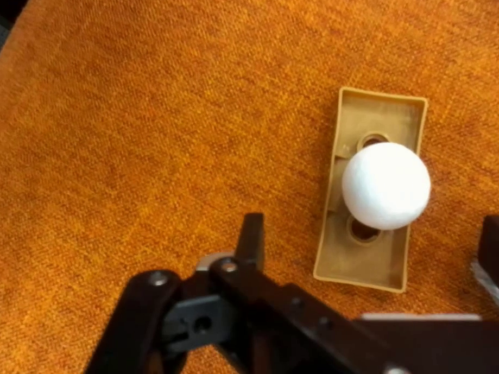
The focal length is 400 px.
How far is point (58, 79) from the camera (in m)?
0.207
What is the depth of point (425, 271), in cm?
19.3
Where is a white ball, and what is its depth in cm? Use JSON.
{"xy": [385, 182], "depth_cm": 15.6}
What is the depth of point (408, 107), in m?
0.196
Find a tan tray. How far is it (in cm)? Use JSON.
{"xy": [361, 256], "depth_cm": 19.1}
